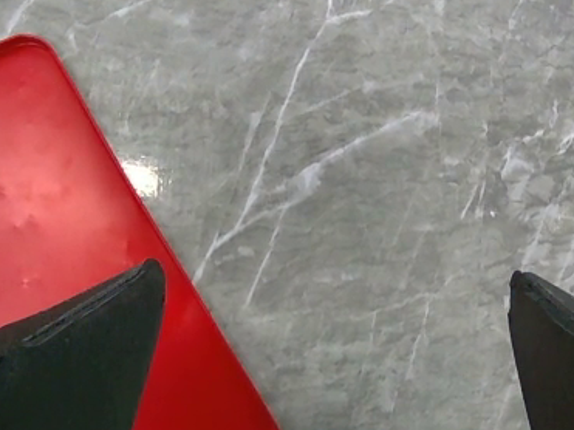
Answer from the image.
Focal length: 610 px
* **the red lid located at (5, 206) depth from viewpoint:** 12.2in
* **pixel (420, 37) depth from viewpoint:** 14.5in
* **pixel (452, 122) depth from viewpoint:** 14.6in
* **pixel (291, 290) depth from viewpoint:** 13.4in
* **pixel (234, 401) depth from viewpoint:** 12.8in
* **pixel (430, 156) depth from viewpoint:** 14.4in
